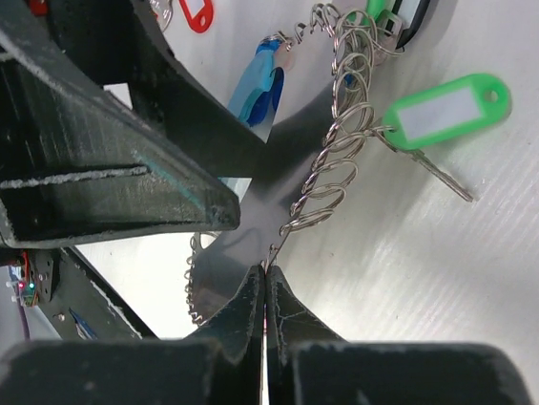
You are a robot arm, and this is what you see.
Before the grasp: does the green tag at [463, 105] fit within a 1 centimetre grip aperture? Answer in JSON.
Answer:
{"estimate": false}
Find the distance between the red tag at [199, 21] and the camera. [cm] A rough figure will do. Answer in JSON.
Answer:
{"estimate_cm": 24}
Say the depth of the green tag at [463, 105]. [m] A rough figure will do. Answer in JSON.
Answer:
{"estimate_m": 0.15}
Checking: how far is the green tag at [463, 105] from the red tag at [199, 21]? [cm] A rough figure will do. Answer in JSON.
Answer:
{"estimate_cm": 17}
